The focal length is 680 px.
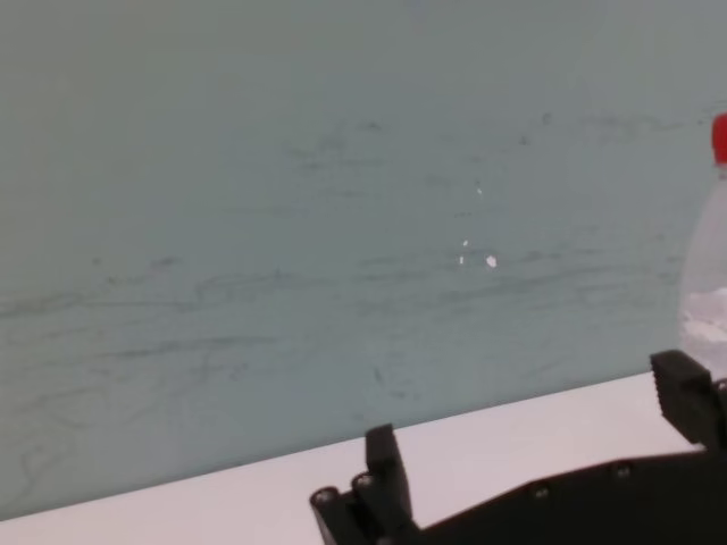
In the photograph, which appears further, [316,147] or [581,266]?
[581,266]

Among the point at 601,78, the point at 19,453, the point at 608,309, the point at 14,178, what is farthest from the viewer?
the point at 608,309

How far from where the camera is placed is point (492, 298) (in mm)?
561

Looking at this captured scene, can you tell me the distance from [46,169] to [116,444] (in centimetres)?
19.8

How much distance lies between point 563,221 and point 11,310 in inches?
16.51

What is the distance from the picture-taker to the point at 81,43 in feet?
1.45

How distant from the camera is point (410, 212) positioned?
52.8 cm

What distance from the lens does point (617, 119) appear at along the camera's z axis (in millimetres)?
564

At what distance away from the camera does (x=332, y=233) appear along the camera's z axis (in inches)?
20.20

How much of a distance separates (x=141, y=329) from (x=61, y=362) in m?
0.06

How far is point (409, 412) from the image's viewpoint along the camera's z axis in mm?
559

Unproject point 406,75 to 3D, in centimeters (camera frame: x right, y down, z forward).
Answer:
(2.5, -15.5, 50.6)

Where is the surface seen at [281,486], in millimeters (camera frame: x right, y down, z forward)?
(-64, 142, 483)

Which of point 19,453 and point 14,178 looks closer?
point 14,178

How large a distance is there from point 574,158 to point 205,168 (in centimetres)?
29.4

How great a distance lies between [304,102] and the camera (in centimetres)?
49.0

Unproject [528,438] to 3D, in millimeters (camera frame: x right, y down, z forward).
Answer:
(118, 115, 514)

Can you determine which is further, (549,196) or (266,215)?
(549,196)

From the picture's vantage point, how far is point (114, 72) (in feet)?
1.48

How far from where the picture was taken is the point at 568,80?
1.788 feet

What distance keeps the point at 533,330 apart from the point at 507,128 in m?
0.17

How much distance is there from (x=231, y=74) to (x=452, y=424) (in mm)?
315

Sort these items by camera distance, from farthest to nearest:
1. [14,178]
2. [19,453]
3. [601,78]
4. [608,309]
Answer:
[608,309], [601,78], [19,453], [14,178]
